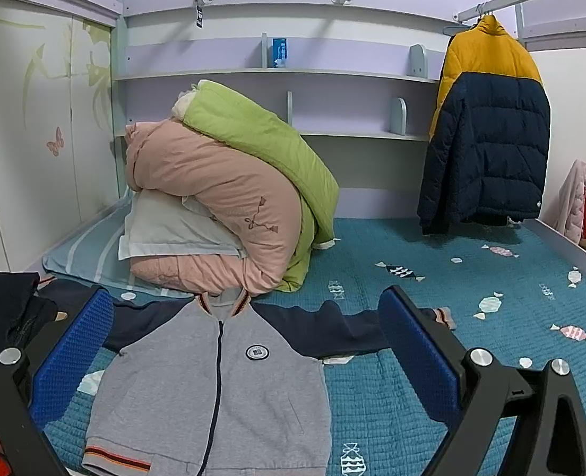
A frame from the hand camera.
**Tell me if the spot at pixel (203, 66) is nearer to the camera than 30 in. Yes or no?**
no

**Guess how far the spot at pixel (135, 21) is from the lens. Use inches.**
42 in

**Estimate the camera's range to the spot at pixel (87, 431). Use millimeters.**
398 mm

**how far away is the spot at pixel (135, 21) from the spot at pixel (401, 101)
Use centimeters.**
116 cm

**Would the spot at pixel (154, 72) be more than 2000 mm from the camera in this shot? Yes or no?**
no

